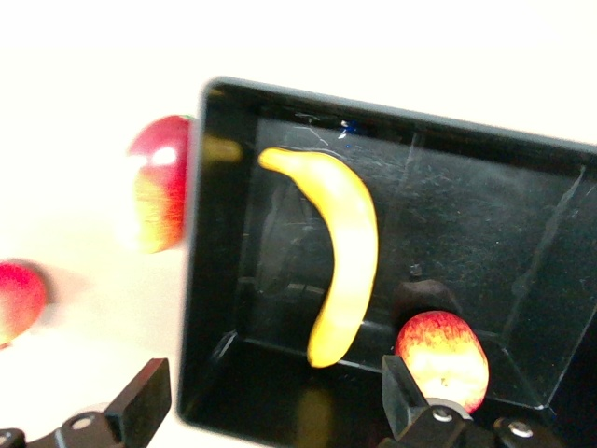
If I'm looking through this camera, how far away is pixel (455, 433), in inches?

I'd say 3.8in.

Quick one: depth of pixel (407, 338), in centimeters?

It's about 28.3cm away.

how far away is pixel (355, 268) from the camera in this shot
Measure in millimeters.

268mm.

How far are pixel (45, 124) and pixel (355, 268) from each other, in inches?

Best guess: 11.6in.

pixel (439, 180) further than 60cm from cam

No.

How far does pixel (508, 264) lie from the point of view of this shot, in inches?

I'd say 11.6in.

